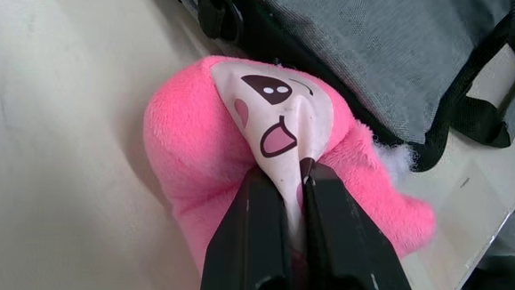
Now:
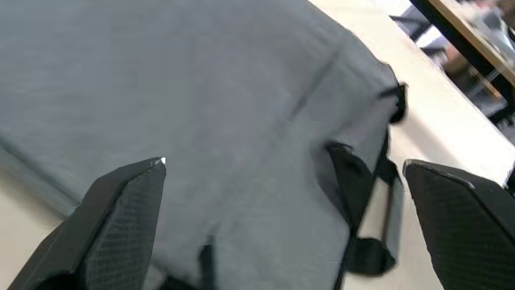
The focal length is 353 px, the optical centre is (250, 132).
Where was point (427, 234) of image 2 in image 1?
on the gripper
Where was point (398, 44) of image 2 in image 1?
out of view
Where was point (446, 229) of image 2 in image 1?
on the gripper
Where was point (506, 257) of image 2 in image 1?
on the gripper
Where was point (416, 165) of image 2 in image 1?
on the gripper
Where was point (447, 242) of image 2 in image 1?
on the gripper
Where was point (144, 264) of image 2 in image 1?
on the gripper
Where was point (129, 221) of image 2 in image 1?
on the gripper
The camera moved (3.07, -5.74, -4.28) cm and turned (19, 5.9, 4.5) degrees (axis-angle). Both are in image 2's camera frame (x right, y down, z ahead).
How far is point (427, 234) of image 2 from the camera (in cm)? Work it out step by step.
Same point in image 1: it moves with the camera, so can't triangulate
Depth ≈ 9.0 cm
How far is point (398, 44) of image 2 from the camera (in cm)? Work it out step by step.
Same point in image 1: out of view, so can't triangulate
Depth ≈ 64.2 cm
